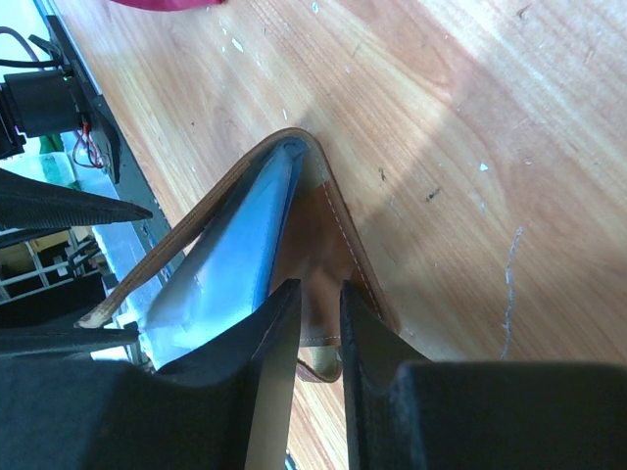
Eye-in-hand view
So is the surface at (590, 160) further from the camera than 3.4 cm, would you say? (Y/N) Y
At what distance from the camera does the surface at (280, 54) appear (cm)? Maybe 14.3 cm.
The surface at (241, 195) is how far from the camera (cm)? I'd say 16.7 cm.
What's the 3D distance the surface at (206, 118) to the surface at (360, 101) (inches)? I'd say 4.7 in.
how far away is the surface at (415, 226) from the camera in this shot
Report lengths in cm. Maybe 11.6 cm.
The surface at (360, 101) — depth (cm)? Around 11.8 cm.
